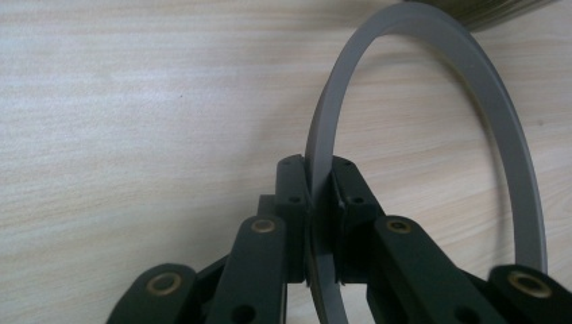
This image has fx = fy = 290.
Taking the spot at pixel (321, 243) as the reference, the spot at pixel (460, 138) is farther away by 11.8 cm.
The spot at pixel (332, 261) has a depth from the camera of 8.9 cm.
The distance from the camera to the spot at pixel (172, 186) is 12.5 cm.
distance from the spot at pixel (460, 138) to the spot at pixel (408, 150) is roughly 5.4 cm
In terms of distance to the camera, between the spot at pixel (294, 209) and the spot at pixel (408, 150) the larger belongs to the spot at pixel (408, 150).
